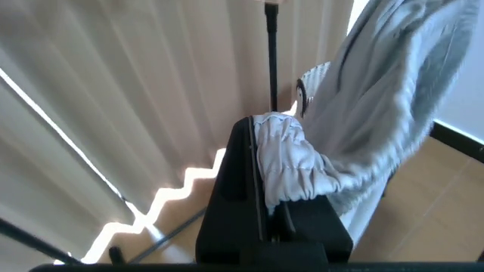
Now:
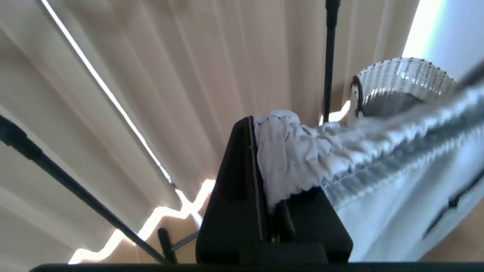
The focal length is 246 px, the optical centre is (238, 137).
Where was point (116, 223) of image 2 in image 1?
[52, 252]
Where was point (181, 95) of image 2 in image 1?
[124, 104]
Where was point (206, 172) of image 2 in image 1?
[159, 182]
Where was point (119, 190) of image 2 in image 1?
[59, 211]
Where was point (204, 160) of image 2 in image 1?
[156, 169]
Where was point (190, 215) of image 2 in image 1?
[145, 229]
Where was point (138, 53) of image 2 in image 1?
[68, 60]
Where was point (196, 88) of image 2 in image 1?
[140, 95]
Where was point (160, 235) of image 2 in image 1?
[112, 255]
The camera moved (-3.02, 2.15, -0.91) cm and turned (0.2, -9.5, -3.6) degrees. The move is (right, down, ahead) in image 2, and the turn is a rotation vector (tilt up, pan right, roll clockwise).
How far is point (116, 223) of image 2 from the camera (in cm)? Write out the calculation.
Same point in image 1: (52, 252)
Lens distortion: small
Corrected for the turn = (52, 252) rotated by (-0.2, 9.5, 3.6) degrees = (103, 232)
Shift in x = 103 - 116 = -13 px
Pixels from centre = 103 - 238 = -135 px
Depth = (focal length * move right - pixels from centre * move ahead) / shift = (246 * (-3.02) - (-135) * (-0.91)) / (-13) = (-742.92 - 122.85) / (-13) = -865.77 / (-13) = 66.6 cm
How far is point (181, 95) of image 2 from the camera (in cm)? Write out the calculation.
Same point in image 1: (124, 104)
Lens distortion: small
Corrected for the turn = (124, 104) rotated by (-0.2, 9.5, 3.6) degrees = (173, 101)
Shift in x = 173 - 181 = -8 px, too small to triangulate
Estimated depth: about 84.0 cm
